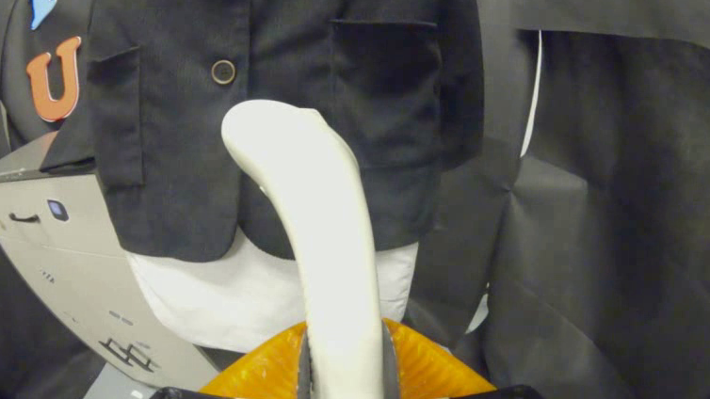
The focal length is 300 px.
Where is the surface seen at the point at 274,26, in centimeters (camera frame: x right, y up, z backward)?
(-5.9, 14.6, -18.2)

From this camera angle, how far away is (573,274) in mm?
569

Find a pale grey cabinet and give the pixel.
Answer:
(60, 254)

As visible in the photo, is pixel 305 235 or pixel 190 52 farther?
pixel 190 52

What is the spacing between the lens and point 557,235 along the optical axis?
63.9 centimetres

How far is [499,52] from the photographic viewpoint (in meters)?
0.64

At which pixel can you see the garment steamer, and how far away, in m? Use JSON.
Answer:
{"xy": [324, 254], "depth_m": 0.114}

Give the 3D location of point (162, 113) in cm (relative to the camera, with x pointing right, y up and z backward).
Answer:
(-15.2, 7.9, -19.5)

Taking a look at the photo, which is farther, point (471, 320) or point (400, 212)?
point (471, 320)

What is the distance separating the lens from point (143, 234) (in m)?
0.23

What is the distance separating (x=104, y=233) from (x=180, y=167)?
198 mm

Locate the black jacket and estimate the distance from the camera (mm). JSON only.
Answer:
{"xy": [305, 47], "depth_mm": 195}

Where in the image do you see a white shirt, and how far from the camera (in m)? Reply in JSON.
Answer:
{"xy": [230, 292], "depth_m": 0.265}

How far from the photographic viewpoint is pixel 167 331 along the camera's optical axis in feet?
1.27

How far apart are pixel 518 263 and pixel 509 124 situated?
43.0 centimetres

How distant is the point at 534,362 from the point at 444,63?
85.2 centimetres

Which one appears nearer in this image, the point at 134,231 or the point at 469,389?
the point at 469,389

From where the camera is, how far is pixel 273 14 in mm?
178

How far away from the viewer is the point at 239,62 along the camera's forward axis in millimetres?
188

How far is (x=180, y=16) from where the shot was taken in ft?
0.53

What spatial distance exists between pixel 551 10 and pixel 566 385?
3.520 ft
